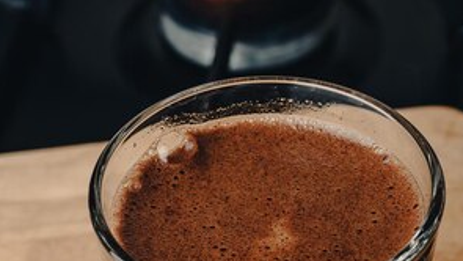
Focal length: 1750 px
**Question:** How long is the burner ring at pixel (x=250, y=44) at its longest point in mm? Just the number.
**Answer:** 58

